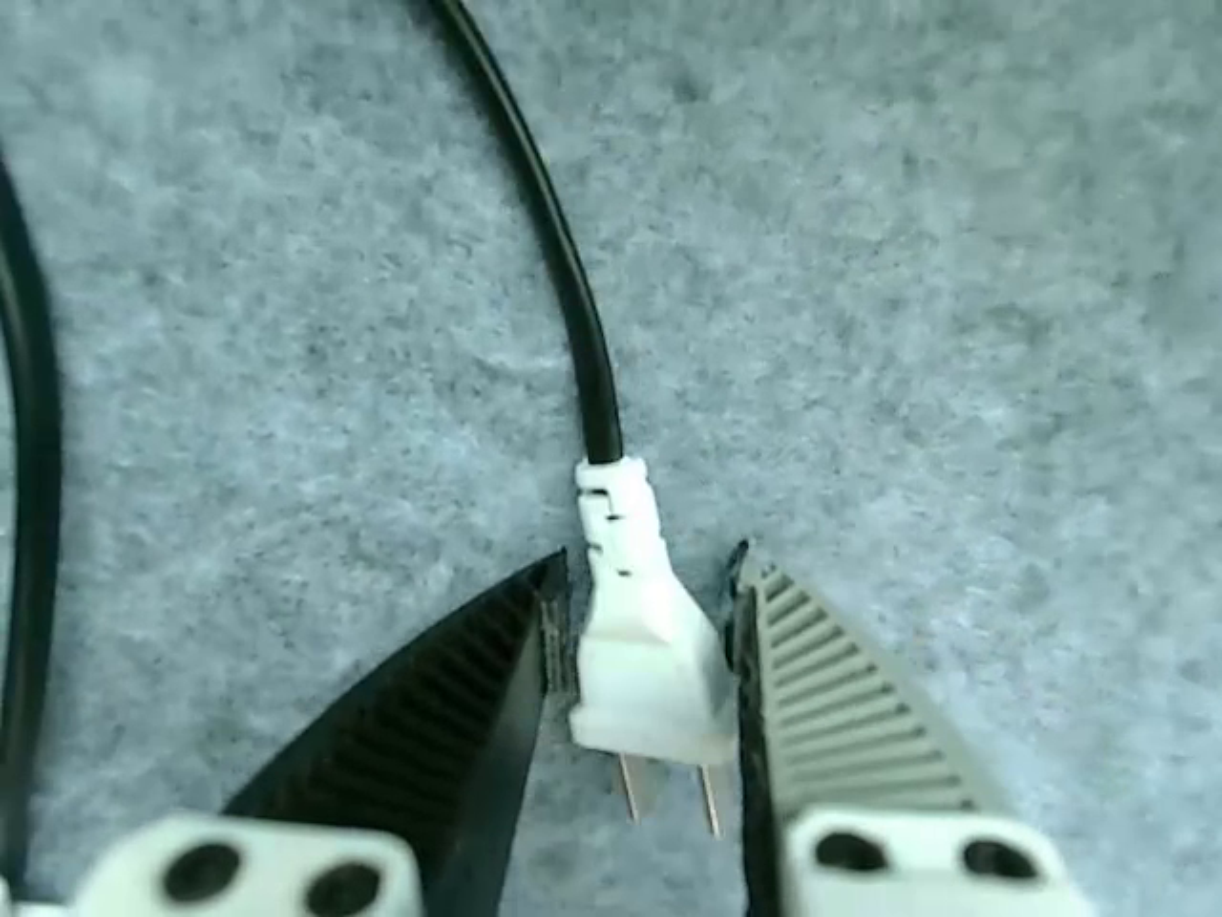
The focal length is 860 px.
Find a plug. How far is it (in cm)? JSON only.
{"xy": [655, 682], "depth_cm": 12.2}
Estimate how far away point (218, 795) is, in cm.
14.8
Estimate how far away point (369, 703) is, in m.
0.098
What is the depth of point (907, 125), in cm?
12.2
